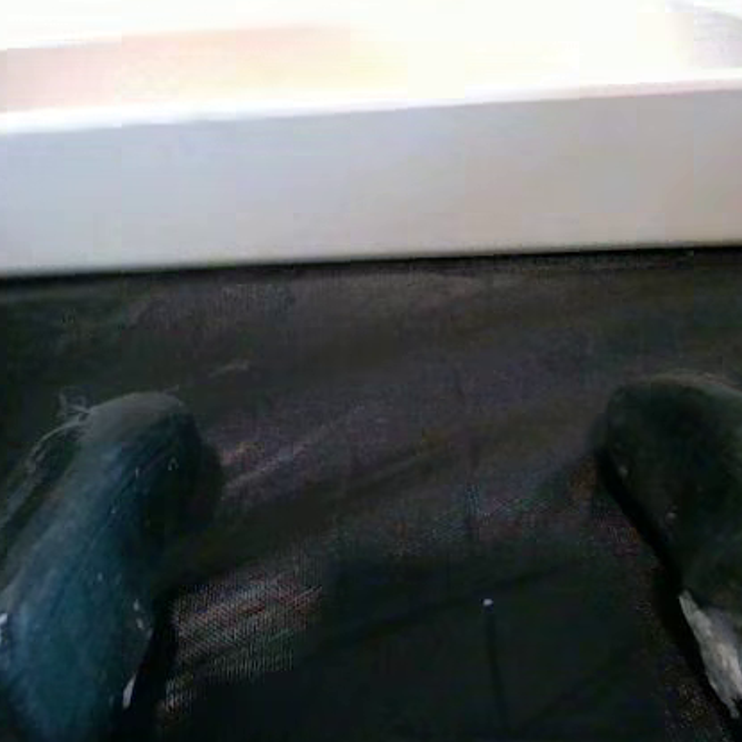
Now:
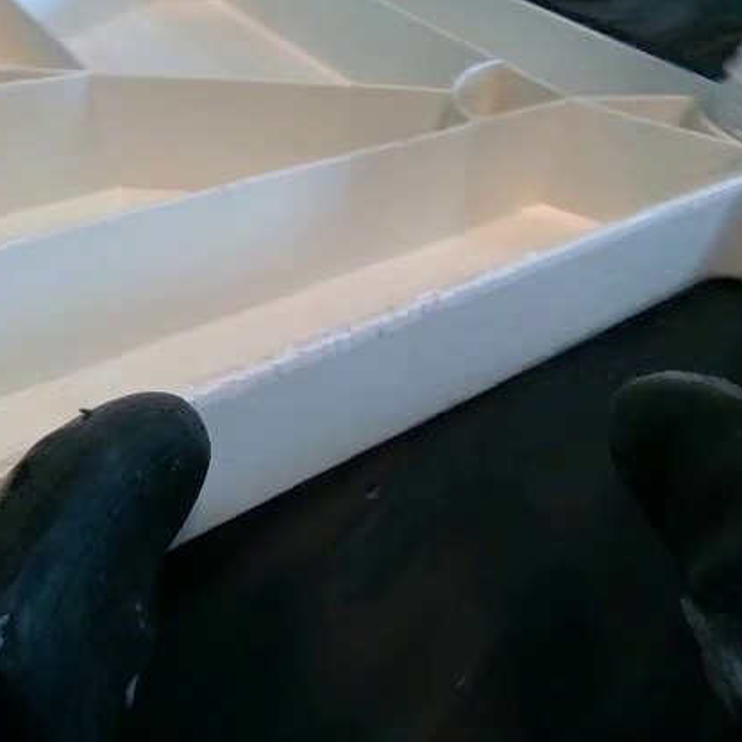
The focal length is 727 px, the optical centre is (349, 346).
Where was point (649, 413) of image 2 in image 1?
on the gripper
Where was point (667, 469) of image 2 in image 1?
on the gripper
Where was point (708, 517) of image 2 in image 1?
on the gripper
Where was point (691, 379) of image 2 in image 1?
on the gripper
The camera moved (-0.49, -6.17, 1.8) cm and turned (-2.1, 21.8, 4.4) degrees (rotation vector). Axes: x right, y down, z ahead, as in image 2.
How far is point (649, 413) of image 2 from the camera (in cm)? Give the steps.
Match in image 1: it moves with the camera, so can't triangulate
Estimated depth ≈ 9.3 cm
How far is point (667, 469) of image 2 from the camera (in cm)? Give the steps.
Match in image 1: it moves with the camera, so can't triangulate
Estimated depth ≈ 8.7 cm
